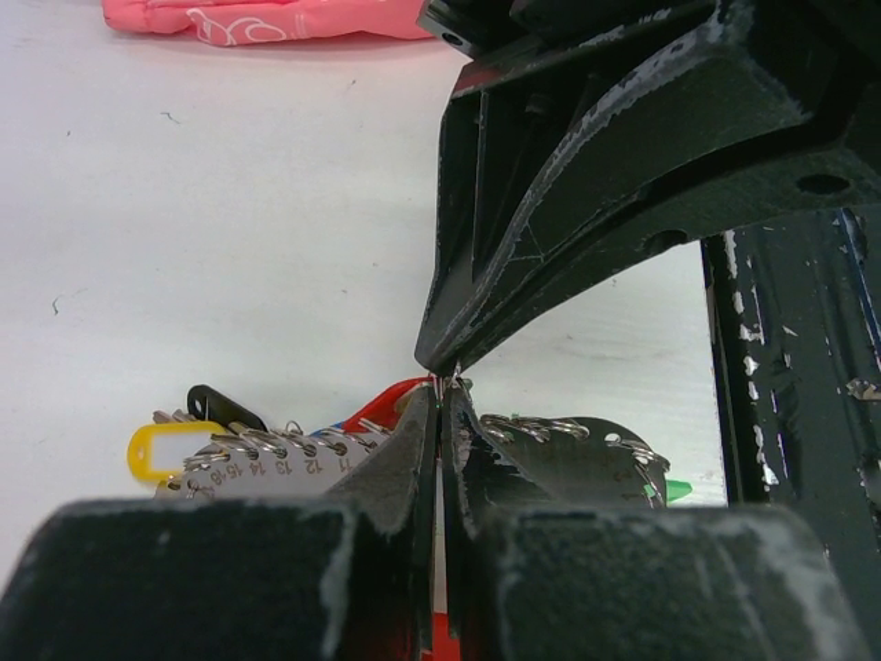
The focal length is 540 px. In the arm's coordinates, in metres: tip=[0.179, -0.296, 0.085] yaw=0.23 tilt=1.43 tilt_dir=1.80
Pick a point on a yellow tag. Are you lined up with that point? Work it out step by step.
Yellow tag: pixel (142, 453)
Going straight down, the gripper lands at: (449, 475)
Error right in the image ≈ -0.119 m
Error up in the image ≈ 0.007 m
Image right, in the arm's axes = (cos(yaw), sin(yaw)) = (cos(0.23), sin(0.23)) = (0.974, 0.228)
Image up, in the arm's axes = (-sin(yaw), cos(yaw)) = (-0.228, 0.974)
Move = error right × image right + error up × image up = -0.119 × (0.974, 0.228) + 0.007 × (-0.228, 0.974) = (-0.118, -0.020) m
Goal = tip + move = (0.179, -0.296) + (-0.118, -0.020) = (0.061, -0.316) m
Length of the move = √((-0.118)² + (-0.020)²) = 0.120 m
Lined up (within 0.02 m)? 0.120 ≥ 0.02, so no
